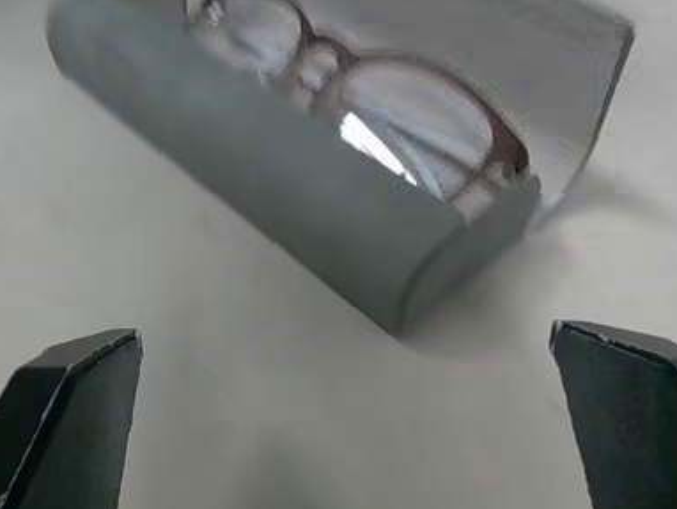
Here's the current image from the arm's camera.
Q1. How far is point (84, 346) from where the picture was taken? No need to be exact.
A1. 9 cm

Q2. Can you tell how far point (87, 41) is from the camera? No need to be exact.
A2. 22 cm

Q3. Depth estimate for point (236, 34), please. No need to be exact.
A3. 25 cm

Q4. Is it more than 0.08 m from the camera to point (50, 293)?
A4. yes

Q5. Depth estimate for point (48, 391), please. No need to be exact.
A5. 7 cm

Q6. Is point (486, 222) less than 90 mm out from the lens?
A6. no

